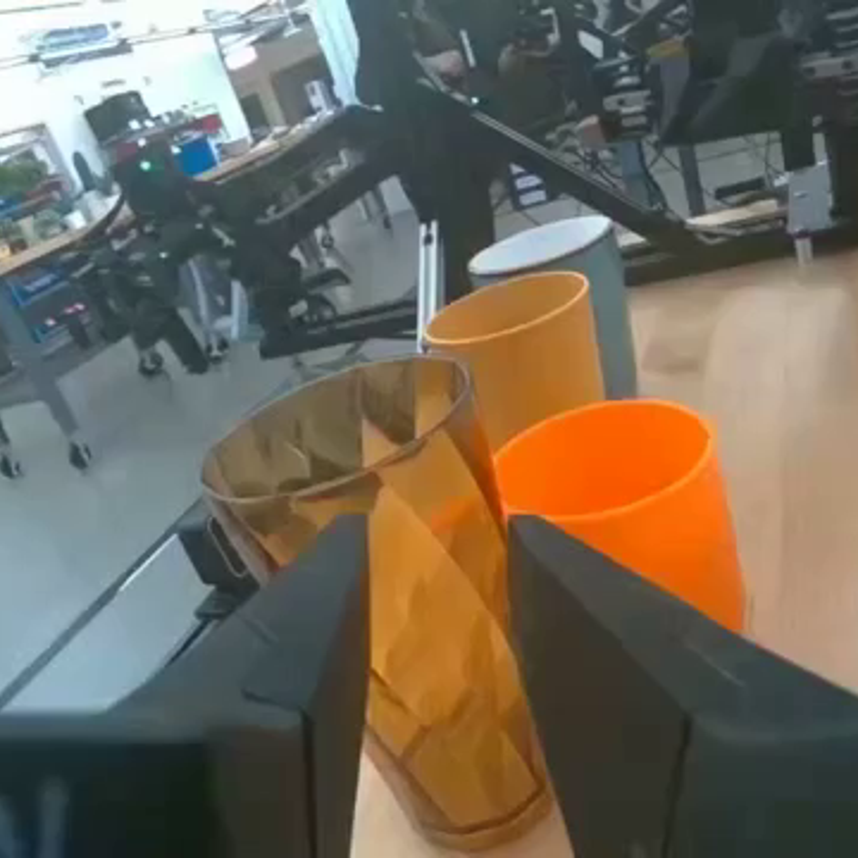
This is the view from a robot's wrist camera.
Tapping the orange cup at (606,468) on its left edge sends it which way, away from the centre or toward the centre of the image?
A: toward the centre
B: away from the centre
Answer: B
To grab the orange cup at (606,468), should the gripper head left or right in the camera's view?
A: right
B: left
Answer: A
